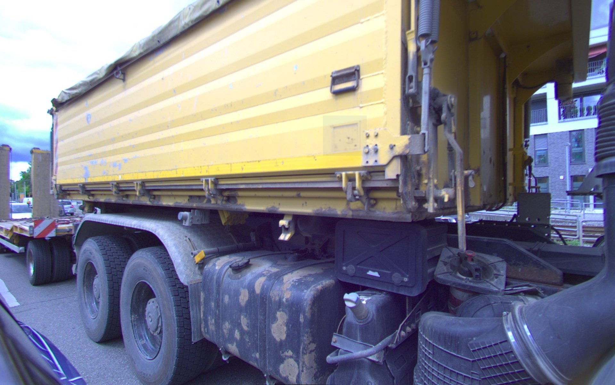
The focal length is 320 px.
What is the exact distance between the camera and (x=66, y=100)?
12.4 feet

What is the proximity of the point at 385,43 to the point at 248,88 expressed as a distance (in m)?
0.73

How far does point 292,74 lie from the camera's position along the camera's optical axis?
1440 millimetres

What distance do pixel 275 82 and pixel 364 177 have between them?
0.61m

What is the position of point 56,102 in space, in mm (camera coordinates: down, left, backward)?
(-1070, 3054, -3959)

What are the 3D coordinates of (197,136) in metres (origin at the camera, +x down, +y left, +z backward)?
(-0.27, 0.54, -1.63)

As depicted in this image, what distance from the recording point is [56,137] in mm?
3993

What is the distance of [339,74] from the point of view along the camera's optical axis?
135cm

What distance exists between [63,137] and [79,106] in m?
0.70

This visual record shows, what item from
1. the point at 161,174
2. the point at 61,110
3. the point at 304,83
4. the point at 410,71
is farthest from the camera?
the point at 61,110

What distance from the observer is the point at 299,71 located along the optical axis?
140cm

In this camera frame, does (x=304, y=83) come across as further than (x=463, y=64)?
Yes

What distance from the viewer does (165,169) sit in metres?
2.10

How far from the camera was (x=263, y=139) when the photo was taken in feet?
6.21

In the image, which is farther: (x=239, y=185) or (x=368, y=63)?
(x=239, y=185)

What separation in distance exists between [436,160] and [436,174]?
6cm

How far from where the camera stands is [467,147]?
1210mm

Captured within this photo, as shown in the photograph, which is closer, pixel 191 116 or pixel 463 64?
pixel 463 64

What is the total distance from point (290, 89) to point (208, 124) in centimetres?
47

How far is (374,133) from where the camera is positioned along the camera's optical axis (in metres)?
1.17

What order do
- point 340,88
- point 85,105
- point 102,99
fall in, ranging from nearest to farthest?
point 340,88 → point 102,99 → point 85,105

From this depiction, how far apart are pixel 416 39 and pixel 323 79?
47 centimetres

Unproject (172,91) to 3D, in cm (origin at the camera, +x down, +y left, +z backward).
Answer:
(-56, 76, -187)
